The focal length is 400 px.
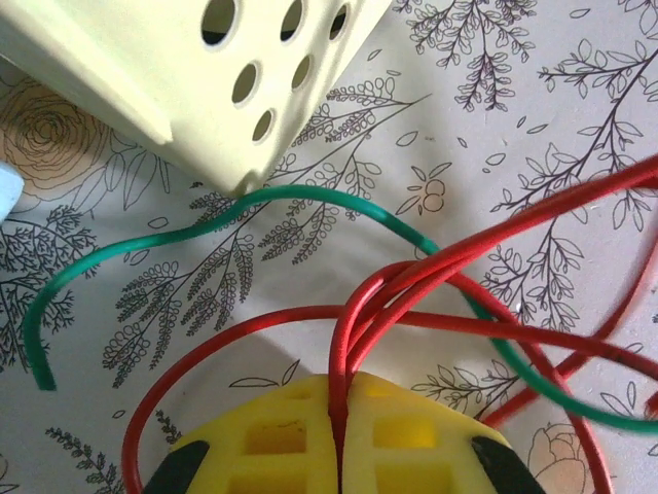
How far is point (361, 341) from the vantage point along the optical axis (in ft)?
0.27

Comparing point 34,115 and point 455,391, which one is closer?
point 455,391

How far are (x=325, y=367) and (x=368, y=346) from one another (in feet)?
0.06

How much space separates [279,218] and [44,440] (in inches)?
3.15

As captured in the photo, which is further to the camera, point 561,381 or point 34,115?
point 34,115

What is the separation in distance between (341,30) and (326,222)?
45 mm

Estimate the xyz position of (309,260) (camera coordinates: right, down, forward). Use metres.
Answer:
(-0.006, 0.003, 0.102)

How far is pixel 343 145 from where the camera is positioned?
10.8 centimetres

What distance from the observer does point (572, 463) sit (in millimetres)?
89

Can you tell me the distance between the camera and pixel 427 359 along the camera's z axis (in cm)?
9.6

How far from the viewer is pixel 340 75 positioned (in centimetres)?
11.2

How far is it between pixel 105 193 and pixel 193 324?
0.148 feet

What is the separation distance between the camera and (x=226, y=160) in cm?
7.8

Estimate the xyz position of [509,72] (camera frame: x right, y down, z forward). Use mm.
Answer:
(48, -48, 109)

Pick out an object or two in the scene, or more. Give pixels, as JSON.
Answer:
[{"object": "green cable", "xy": [308, 196]}]

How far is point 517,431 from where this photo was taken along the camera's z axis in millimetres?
91

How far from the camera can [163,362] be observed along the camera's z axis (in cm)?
10.0
